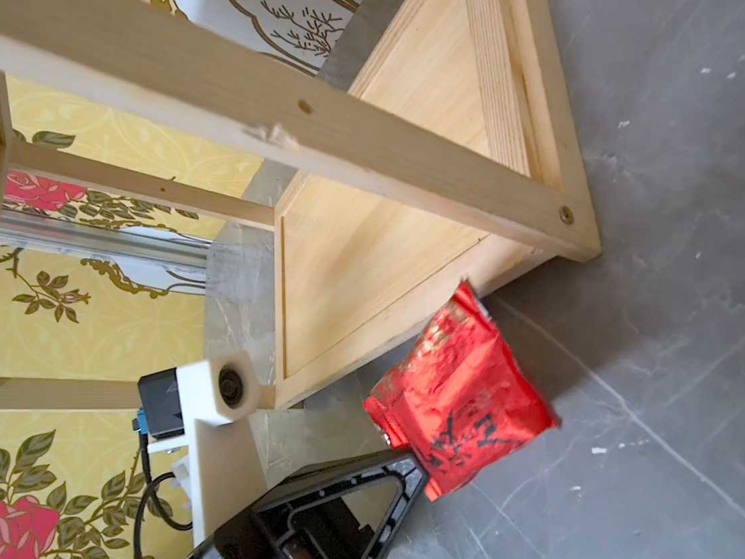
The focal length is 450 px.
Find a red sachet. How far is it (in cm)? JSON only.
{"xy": [457, 406], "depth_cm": 17.2}
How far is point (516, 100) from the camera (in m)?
0.193
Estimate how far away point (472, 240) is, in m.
0.212
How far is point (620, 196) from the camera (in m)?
0.178
